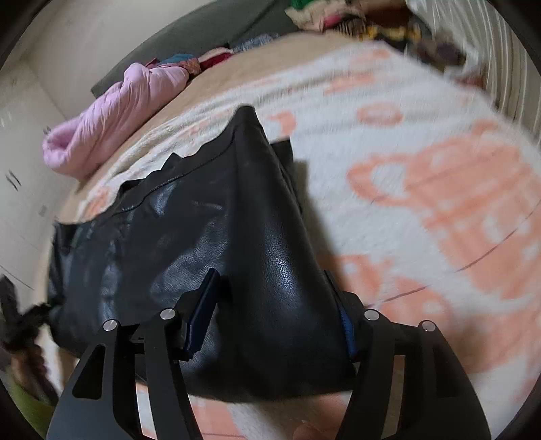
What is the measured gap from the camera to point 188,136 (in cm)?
37.5

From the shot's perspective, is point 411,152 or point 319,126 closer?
point 411,152

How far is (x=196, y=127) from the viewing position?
0.39m

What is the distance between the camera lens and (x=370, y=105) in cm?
23.6

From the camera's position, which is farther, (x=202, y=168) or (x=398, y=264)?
(x=202, y=168)

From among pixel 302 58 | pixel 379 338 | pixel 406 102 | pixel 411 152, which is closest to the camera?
pixel 379 338

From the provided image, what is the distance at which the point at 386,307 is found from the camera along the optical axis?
109 mm

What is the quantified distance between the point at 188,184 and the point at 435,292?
22.8 centimetres

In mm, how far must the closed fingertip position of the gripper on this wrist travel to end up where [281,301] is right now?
35

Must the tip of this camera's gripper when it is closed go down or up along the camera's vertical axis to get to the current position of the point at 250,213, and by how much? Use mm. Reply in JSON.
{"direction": "up", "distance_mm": 42}

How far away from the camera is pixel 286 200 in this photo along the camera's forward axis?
12.8cm

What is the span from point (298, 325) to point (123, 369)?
78mm

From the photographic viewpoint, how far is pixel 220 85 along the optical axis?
627 mm

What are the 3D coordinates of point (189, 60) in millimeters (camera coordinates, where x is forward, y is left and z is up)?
(1014, 534, 1092)

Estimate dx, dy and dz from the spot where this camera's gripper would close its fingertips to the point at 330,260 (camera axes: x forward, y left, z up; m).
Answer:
(0.017, -0.044, 0.009)

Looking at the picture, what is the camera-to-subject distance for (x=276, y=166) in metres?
0.15

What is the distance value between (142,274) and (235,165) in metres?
0.13

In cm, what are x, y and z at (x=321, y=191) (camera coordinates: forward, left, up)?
(18.7, -4.9, 2.9)

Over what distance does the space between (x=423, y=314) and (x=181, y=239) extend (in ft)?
0.61

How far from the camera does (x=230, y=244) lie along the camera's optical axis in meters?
0.13

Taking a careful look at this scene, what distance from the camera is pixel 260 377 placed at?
83 millimetres

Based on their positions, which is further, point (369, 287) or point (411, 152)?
point (411, 152)

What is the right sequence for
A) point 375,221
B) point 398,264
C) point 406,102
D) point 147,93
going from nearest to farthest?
point 398,264
point 375,221
point 406,102
point 147,93

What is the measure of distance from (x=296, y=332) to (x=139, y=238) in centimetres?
18.0

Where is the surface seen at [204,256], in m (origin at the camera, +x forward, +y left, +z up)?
(0.140, 0.045, -0.024)

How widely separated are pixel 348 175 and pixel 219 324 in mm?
165

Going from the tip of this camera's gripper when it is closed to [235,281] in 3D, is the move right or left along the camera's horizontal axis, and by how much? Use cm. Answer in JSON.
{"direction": "left", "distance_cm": 2.1}
